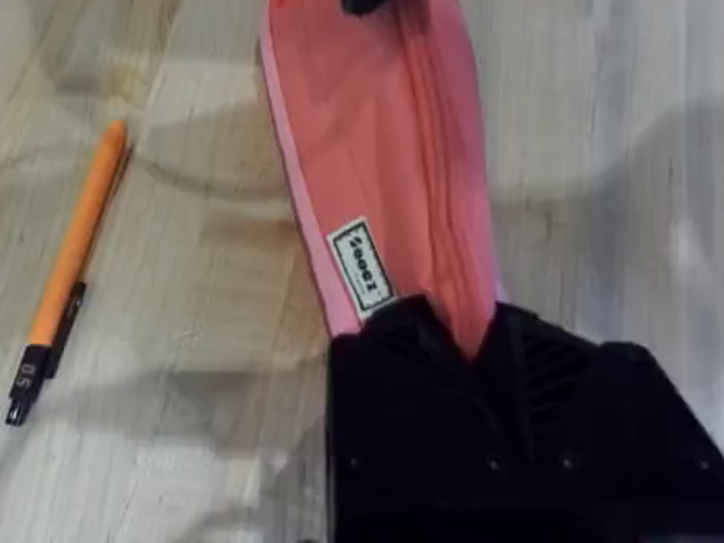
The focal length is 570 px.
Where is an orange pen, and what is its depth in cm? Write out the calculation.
Position in the image: (70, 279)
Edges: (16, 426), (124, 122)
Apparent size = √((124 − 16)² + (426 − 122)²) = 323 px
Physical size ≈ 14.5 cm
Depth = focal length × physical size ÷ apparent size = 570 × 14.5 ÷ 323 = 25.6 cm
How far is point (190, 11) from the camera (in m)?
0.305
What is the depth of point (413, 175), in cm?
19.8
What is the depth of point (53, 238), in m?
0.262
